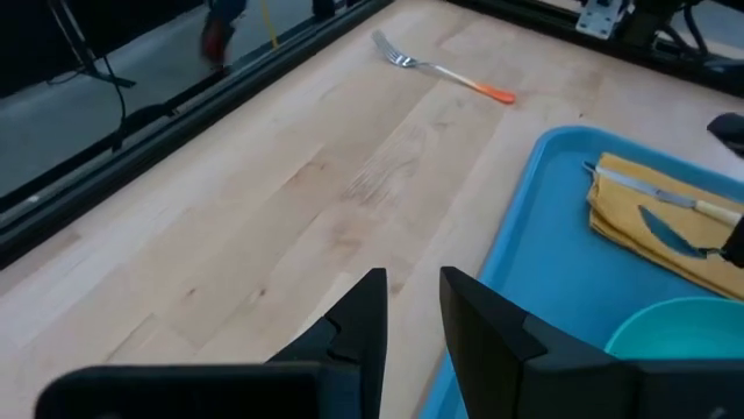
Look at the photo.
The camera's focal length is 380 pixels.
**Question:** Forward gap along the gripper's pointing direction between gripper tips and the tray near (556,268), in m?
**Answer:** 0.189 metres.

**Question:** How far forward must the end effector still travel before its fingertips draw even with the cream handle near (722,214), in m?
**Answer:** 0.241 metres.

**Question:** Sideways, where's the tray compared to the fingertips, in m?
**Answer:** Right by 0.144 metres.

